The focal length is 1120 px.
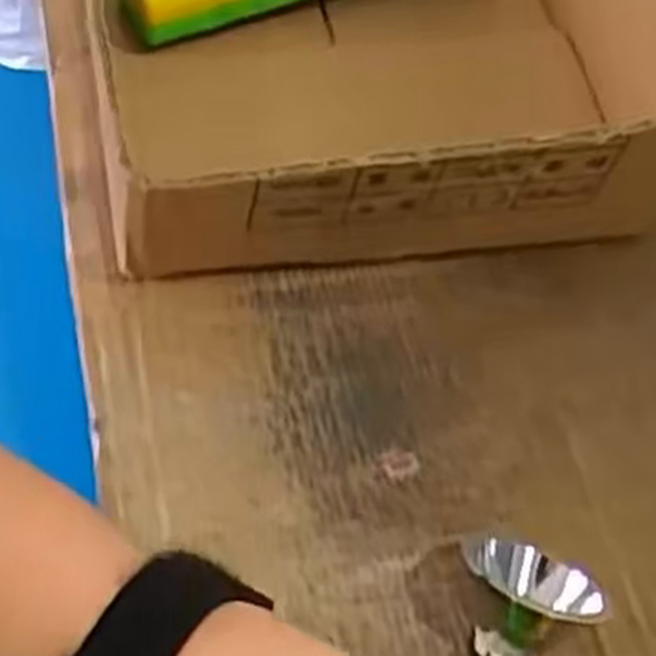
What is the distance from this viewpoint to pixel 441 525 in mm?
382

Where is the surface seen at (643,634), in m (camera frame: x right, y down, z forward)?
(0.095, 0.091, 0.378)

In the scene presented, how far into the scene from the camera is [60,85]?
45.0 centimetres

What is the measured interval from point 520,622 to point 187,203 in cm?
15.8

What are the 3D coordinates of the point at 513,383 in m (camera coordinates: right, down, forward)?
(0.063, 0.018, 0.411)

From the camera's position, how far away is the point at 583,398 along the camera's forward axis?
412 mm

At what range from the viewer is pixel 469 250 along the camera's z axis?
43.4cm

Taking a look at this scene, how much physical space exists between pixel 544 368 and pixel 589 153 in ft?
0.259

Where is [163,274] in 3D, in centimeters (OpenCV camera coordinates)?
(-5.9, -1.9, 40.4)

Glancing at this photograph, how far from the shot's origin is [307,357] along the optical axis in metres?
0.407

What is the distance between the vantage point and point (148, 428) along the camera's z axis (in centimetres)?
38.5

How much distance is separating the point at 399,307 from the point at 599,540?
10.2 cm

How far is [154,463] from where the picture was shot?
37.9 cm

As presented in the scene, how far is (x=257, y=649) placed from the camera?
274mm

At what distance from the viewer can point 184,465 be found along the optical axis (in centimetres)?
38.0

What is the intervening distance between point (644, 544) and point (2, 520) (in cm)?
20.9

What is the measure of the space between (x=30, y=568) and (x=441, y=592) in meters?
0.136

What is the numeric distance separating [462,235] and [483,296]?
0.089 ft
